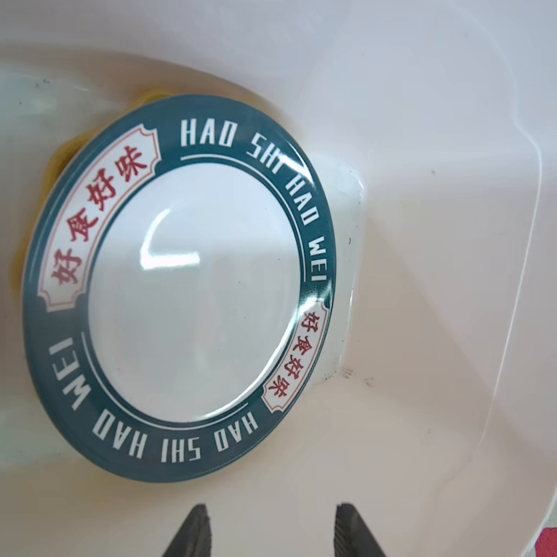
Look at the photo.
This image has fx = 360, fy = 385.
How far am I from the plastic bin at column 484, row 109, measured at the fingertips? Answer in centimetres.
21.3

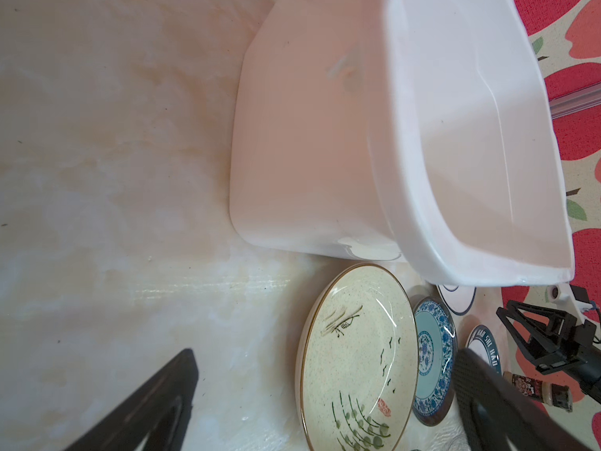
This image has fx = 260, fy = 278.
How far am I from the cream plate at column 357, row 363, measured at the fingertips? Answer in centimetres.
21.4

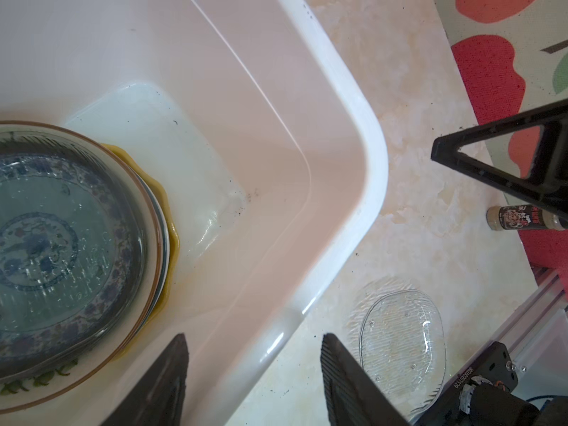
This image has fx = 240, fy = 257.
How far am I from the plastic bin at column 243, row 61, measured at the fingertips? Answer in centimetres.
15.5

